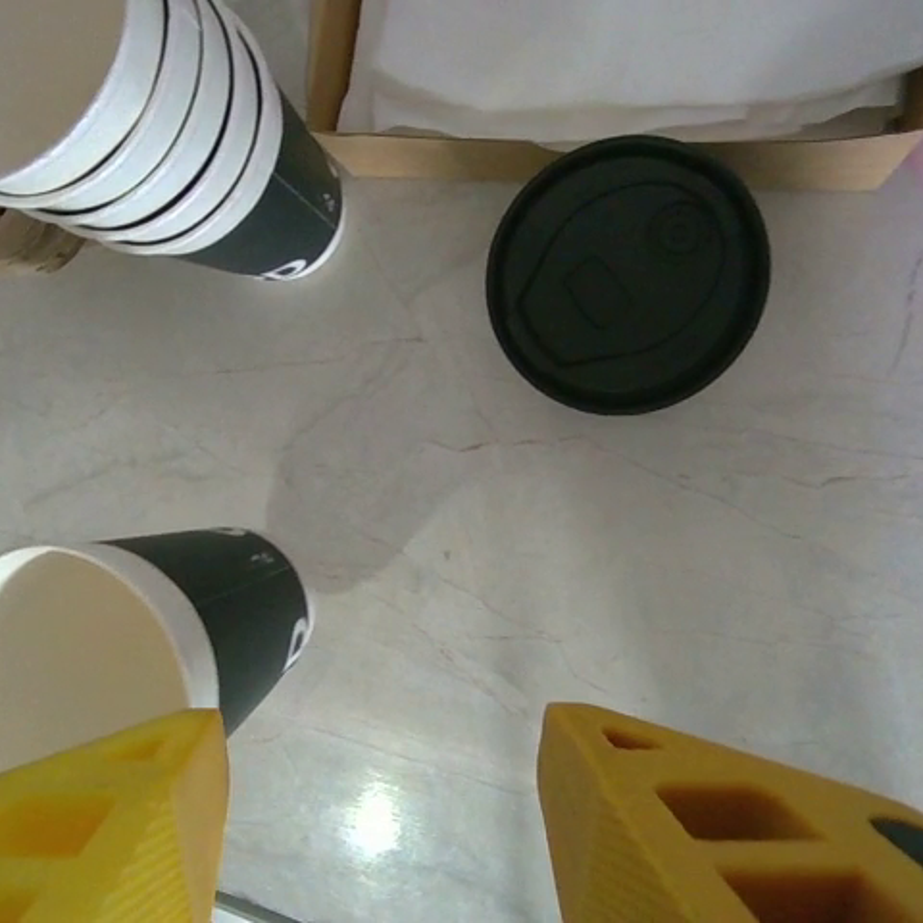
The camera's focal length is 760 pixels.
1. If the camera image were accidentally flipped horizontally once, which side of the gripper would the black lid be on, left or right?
left
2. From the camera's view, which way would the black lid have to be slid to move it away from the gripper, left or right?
right
